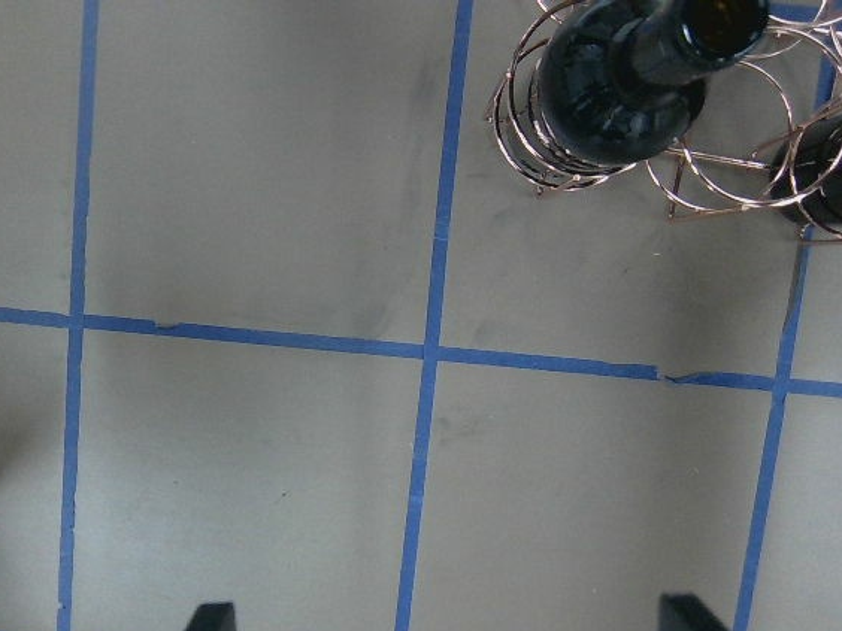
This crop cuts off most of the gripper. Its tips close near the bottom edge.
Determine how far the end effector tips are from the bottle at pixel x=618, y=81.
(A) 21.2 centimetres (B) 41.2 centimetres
(A) 21.2 centimetres
